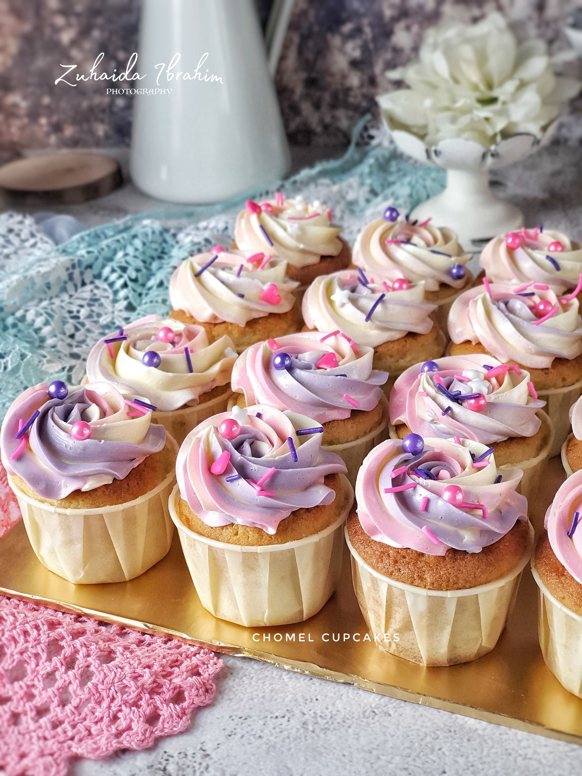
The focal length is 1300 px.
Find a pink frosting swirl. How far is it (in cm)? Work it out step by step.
Location: (436, 511)
Edges: (355, 491), (526, 505)
Size in pixels = sqrt((526 - 355)**2 + (505 - 491)**2) = 172 px
Real size ~ 5.5 cm
Distance = focal length * real size / size in pixels = 1300 * 5.5 / 172 = 41.6 cm
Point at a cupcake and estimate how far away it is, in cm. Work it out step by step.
Location: (438, 547)
Edges: (431, 438), (442, 665)
Size in pixels = sqrt((442 - 431)**2 + (665 - 438)**2) = 227 px
Real size ~ 7.3 cm
Distance = focal length * real size / size in pixels = 1300 * 7.3 / 227 = 41.8 cm
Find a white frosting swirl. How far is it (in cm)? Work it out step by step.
Location: (357, 304)
Edges: (303, 301), (431, 320)
Size in pixels = sqrt((431 - 303)**2 + (320 - 301)**2) = 129 px
Real size ~ 5.4 cm
Distance = focal length * real size / size in pixels = 1300 * 5.4 / 129 = 54.4 cm
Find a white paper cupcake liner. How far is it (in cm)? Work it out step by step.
Location: (435, 614)
Edges: (362, 611), (507, 617)
Size in pixels = sqrt((507 - 362)**2 + (617 - 611)**2) = 145 px
Real size ~ 4.7 cm
Distance = focal length * real size / size in pixels = 1300 * 4.7 / 145 = 42.1 cm
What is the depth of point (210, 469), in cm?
43.4
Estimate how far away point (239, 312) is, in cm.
55.3
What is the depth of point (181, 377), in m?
0.501
